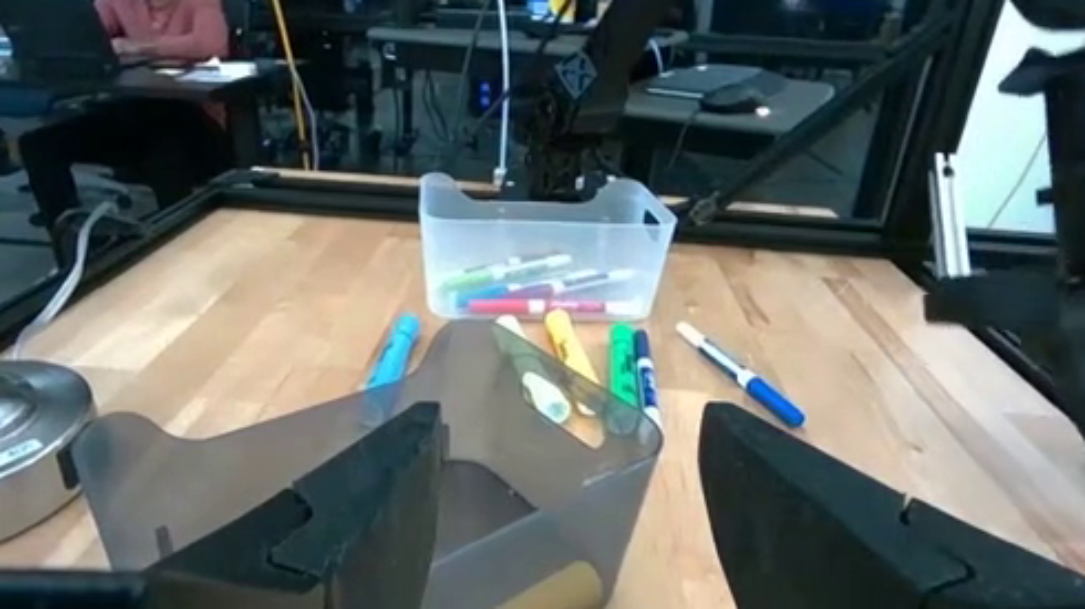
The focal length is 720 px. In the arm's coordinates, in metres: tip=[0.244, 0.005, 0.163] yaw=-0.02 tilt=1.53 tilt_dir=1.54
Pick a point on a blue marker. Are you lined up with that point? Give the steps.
Blue marker: at (718, 357)
Where the gripper would land, going straight down: below the picture
Error right in the picture ~ 0.156 m
Error up in the picture ~ 0.355 m
Picture right, in the arm's axes = (cos(yaw), sin(yaw)) = (cos(-0.02), sin(-0.02)) = (1.000, -0.020)
Picture up, in the arm's axes = (-sin(yaw), cos(yaw)) = (0.020, 1.000)
Move = error right * picture right + error up * picture up = 0.156 * (1.000, -0.020) + 0.355 * (0.020, 1.000) = (0.163, 0.352) m
Goal = tip + move = (0.244, 0.005) + (0.163, 0.352) = (0.407, 0.357) m
Length of the move = sqrt(0.163**2 + 0.352**2) = 0.388 m
Lined up (within 0.02 m)? 0.388 >= 0.02, so no
